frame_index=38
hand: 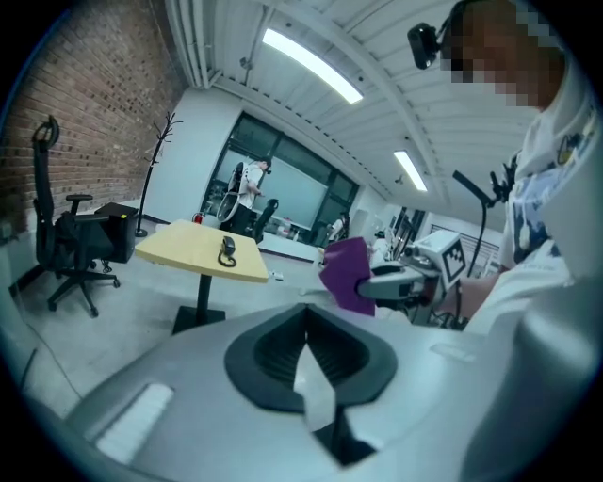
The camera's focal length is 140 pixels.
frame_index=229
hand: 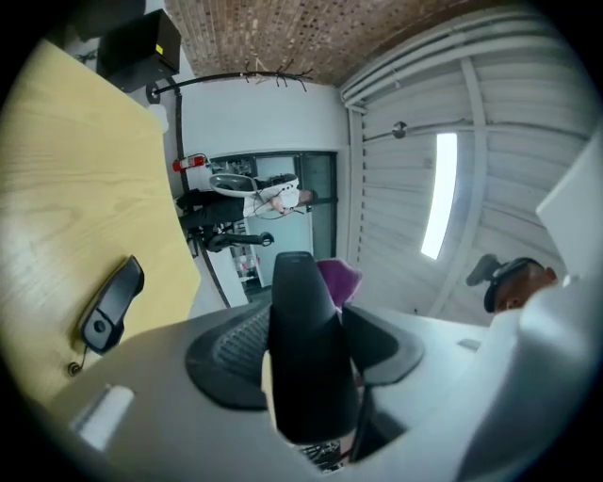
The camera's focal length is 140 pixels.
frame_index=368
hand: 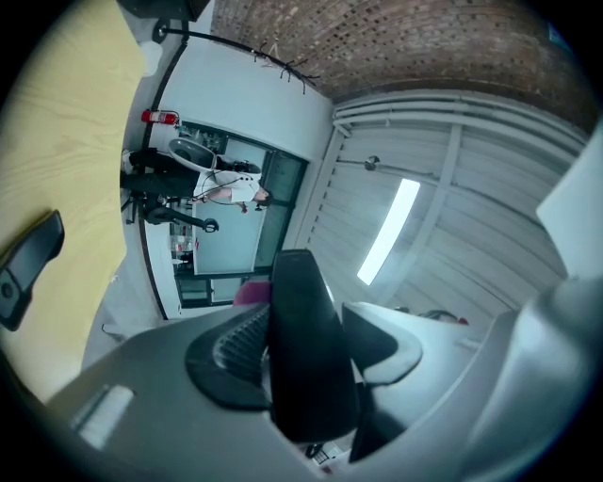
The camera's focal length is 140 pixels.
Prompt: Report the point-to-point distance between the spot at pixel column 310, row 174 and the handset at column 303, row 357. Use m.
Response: 2.82

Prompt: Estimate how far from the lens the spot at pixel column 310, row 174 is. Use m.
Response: 2.60

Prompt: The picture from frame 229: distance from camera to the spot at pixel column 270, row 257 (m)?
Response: 2.76

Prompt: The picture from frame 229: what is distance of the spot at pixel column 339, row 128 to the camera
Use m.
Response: 2.09

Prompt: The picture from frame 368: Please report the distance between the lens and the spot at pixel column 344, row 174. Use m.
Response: 2.33

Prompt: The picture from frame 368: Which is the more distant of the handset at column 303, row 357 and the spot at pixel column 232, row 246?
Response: spot at pixel column 232, row 246

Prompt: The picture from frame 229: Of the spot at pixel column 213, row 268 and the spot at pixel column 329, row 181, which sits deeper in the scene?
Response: spot at pixel column 329, row 181

